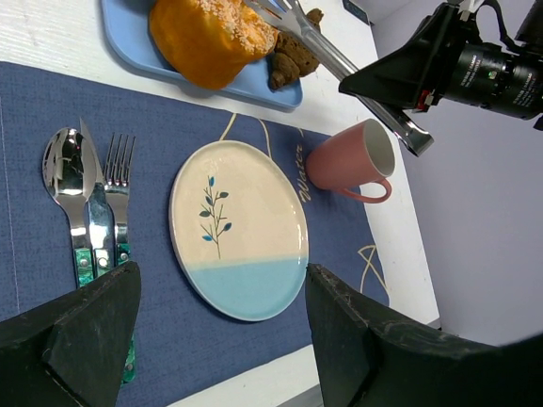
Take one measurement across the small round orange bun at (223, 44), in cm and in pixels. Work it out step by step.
Actual span ≈ 12.6 cm
Edge pixels: (156, 44), (274, 44)
Span in pixels = 274 - 156 = 118 px
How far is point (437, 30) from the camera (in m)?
0.353
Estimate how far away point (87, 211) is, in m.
0.311
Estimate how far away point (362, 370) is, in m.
0.083
